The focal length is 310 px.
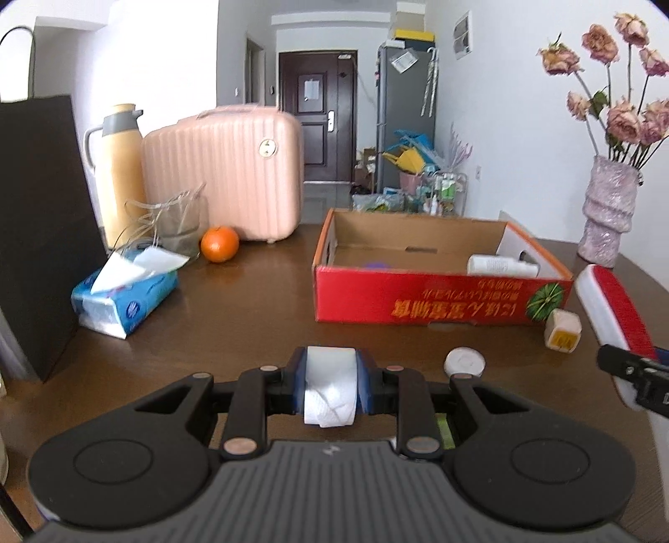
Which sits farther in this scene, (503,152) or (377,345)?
(503,152)

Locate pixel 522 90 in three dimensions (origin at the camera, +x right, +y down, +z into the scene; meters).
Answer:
(0.908, -0.901, 1.092)

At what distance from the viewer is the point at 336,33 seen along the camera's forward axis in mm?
3566

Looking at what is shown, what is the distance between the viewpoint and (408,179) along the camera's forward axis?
2597mm

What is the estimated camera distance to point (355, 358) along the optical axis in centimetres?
12.7

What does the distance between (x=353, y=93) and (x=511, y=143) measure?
3.527m

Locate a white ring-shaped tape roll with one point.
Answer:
(330, 393)

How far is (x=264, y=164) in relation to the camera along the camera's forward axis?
0.491 m

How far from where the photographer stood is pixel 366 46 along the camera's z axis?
12.004 ft

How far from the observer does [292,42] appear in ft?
12.077

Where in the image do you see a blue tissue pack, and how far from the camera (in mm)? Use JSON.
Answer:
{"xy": [126, 293], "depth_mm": 319}

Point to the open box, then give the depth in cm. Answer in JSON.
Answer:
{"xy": [439, 301], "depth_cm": 33.5}

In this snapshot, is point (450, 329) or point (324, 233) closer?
point (450, 329)

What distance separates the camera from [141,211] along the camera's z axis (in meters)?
0.543

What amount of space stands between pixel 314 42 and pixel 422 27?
5.873 ft

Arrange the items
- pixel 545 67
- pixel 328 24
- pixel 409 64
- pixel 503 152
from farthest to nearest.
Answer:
pixel 328 24
pixel 409 64
pixel 503 152
pixel 545 67

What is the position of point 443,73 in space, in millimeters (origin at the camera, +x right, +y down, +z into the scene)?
(1005, -1873, 2273)

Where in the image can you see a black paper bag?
(38,234)

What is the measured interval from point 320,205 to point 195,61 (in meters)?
2.205

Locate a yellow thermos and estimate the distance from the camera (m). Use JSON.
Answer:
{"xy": [119, 167], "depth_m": 0.496}

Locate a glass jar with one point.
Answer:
(180,228)

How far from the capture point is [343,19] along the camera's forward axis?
3279mm

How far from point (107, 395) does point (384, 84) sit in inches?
123.32
